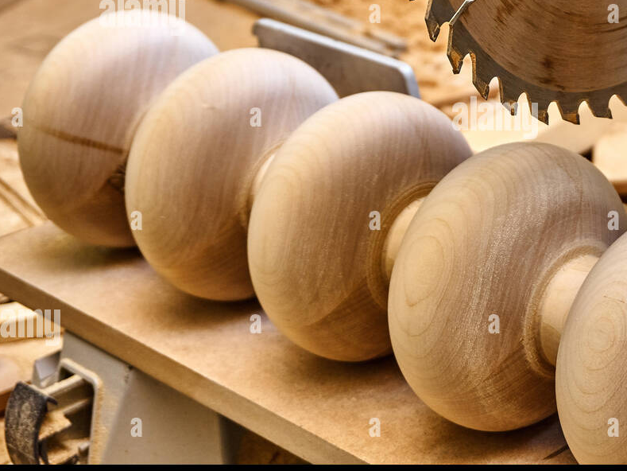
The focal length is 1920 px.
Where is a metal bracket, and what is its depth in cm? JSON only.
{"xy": [36, 412], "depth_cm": 98.0}
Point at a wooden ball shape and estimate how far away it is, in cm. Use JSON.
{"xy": [493, 280], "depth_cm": 85.0}
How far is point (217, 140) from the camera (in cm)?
96.9
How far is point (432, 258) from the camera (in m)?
0.85
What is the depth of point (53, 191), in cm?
102.8
